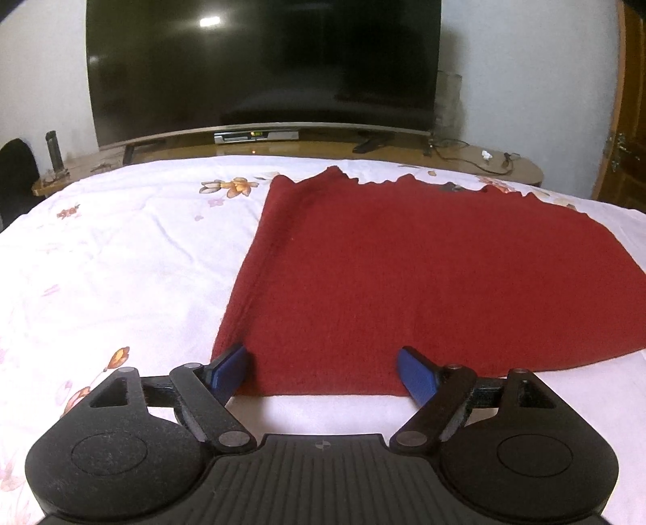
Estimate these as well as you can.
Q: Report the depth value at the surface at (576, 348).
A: Roughly 5.6 inches from the viewpoint.
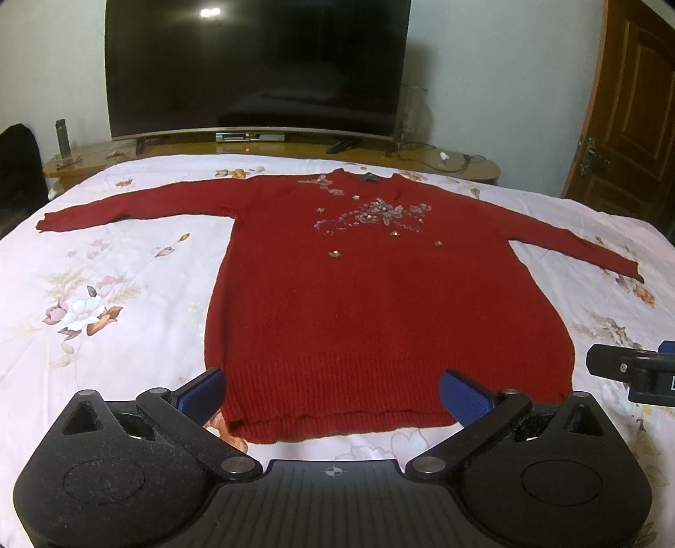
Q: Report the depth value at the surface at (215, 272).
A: Roughly 14.4 inches from the viewpoint.
